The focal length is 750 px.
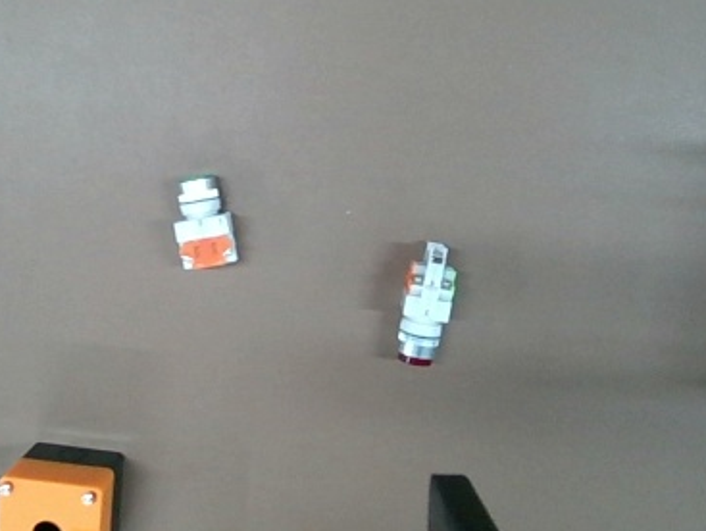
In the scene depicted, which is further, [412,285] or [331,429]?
[331,429]

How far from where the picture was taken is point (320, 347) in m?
0.544

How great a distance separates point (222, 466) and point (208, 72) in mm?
288

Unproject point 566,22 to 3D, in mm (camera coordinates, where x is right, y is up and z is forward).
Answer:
(144, 166, 522)

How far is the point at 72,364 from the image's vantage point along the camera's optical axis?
53.4cm

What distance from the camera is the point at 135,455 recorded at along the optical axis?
0.548 metres

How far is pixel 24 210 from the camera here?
514 millimetres

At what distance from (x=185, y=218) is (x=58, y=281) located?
10.6cm

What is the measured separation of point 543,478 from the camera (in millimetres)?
569

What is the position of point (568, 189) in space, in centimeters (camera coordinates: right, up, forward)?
(14.8, 5.3, 54.0)

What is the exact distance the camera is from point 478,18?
518 mm

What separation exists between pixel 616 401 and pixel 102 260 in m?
0.383

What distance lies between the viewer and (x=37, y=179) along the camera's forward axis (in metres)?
0.512

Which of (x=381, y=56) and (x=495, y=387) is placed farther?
(x=495, y=387)

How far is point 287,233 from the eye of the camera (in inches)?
20.90

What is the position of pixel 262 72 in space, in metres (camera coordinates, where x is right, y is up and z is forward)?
(-0.063, 0.135, 0.513)

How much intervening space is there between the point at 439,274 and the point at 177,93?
219mm

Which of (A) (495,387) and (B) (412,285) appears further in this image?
(A) (495,387)

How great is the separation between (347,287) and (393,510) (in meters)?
0.171

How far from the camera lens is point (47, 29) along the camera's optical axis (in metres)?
0.497

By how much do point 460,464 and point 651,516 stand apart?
0.468ft
